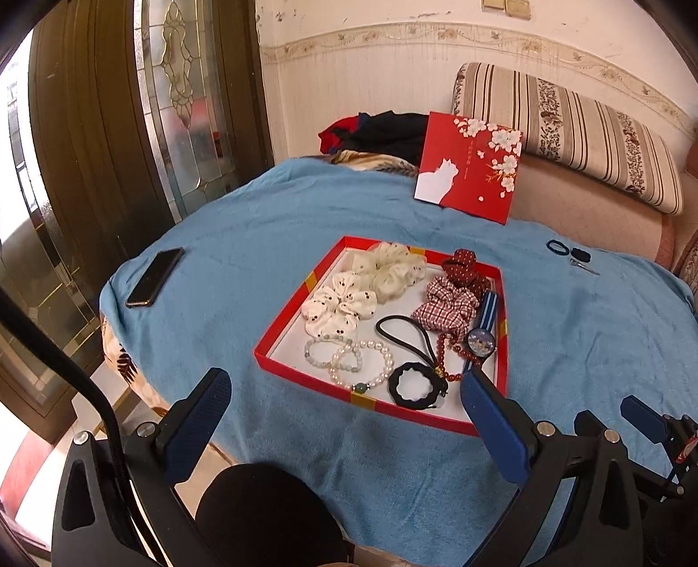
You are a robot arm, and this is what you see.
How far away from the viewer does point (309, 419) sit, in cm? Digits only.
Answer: 24.3
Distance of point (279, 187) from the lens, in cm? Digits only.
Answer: 70.0
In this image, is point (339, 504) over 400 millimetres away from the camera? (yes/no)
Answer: no
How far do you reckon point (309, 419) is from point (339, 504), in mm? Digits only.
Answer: 91
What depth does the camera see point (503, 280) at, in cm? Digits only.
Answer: 39.5
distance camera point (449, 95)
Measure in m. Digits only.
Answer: 0.735
